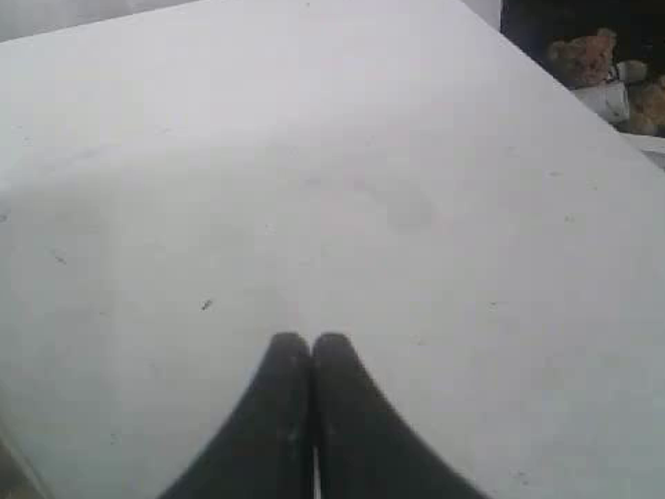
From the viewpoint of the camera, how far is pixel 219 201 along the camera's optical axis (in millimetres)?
431

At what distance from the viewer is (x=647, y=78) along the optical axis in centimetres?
174.5

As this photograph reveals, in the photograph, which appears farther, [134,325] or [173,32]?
[173,32]

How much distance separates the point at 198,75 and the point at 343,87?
0.13 m

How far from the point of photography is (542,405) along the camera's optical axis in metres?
0.30

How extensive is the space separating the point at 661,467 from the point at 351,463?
0.773ft

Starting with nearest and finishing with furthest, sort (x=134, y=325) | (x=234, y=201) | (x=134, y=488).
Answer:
(x=134, y=488) < (x=134, y=325) < (x=234, y=201)

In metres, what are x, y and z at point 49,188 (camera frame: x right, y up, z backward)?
(-0.197, 0.042, -0.465)

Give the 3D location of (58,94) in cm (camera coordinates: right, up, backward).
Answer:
(-23.7, 13.4, -57.5)

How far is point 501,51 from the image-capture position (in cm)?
53.9

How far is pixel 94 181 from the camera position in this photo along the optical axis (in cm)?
46.5

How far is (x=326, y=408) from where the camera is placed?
3.62 inches

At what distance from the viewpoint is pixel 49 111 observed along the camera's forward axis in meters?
0.55

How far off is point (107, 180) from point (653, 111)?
59.03 inches

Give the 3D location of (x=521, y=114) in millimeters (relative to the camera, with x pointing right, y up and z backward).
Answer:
(128, 92, -465)

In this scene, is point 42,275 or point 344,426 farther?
point 42,275

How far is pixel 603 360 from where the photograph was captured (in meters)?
0.31

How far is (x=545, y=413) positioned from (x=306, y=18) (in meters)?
0.46

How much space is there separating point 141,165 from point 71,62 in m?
0.22

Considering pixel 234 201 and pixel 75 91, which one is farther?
pixel 75 91

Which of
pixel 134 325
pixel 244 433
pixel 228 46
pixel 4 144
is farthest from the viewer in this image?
pixel 228 46

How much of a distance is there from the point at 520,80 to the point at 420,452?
0.46m

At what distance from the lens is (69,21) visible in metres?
0.71
